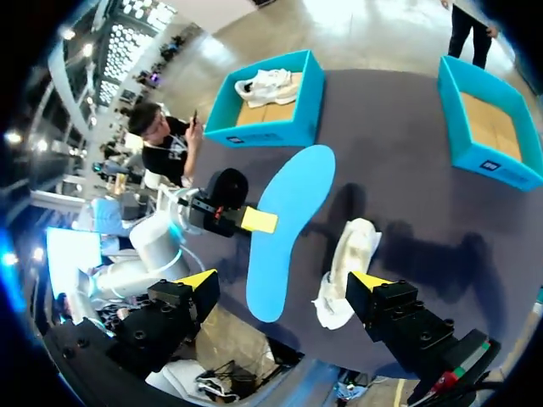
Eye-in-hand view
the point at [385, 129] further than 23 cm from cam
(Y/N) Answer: Y.
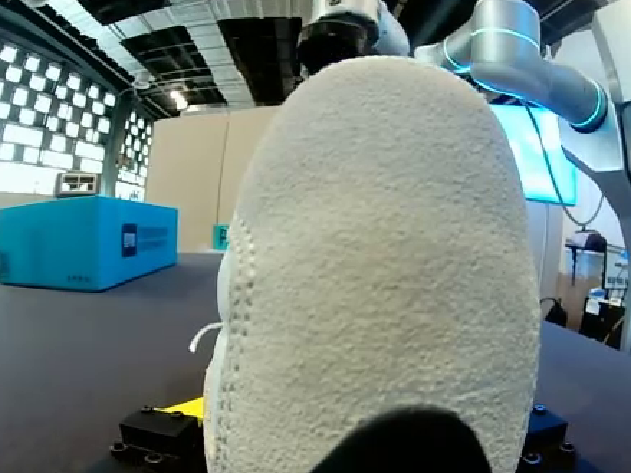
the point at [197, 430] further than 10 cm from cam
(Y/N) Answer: N.
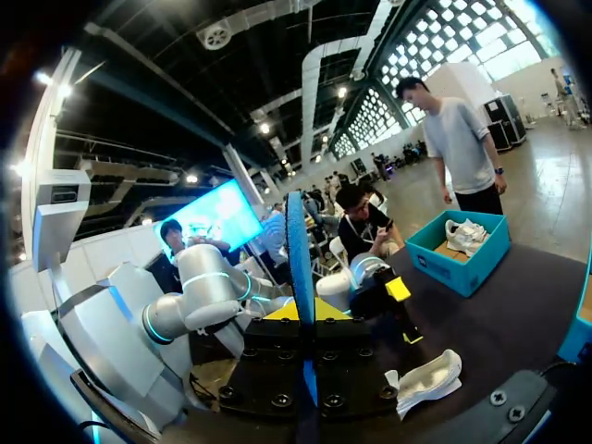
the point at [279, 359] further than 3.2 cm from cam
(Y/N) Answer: Y.
